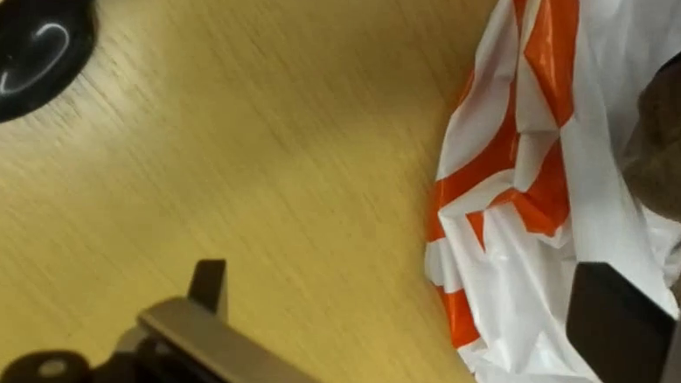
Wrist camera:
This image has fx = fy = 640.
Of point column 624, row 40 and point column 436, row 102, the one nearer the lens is point column 624, row 40.
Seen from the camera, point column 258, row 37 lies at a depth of 24.7 cm.
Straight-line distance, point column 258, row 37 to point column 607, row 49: 12.3 cm.
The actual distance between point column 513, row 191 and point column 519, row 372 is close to 8.5 cm.
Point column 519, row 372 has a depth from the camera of 27.3 cm.
